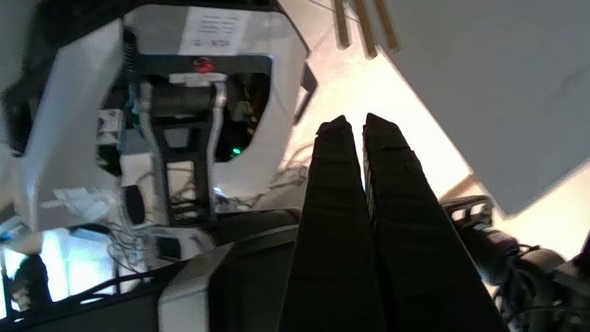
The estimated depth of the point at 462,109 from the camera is 26.7 centimetres.
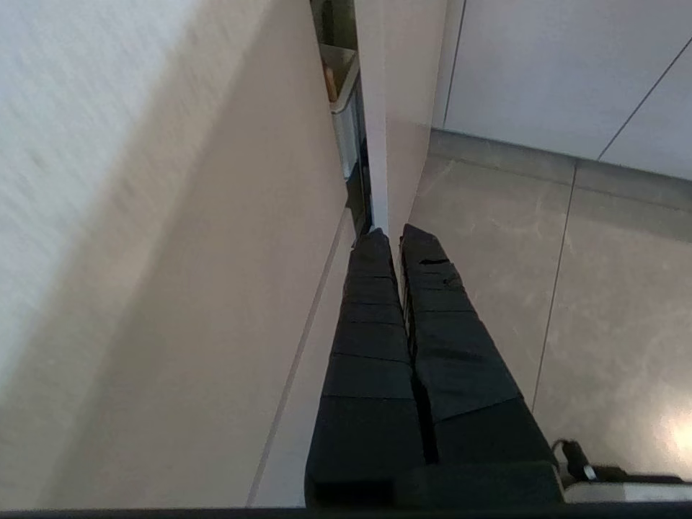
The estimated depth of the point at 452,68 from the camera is 81.0 centimetres.
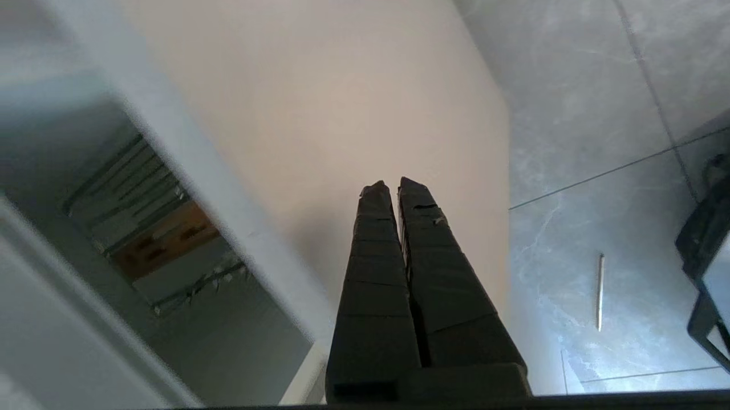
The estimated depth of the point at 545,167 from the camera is 82.6 centimetres.
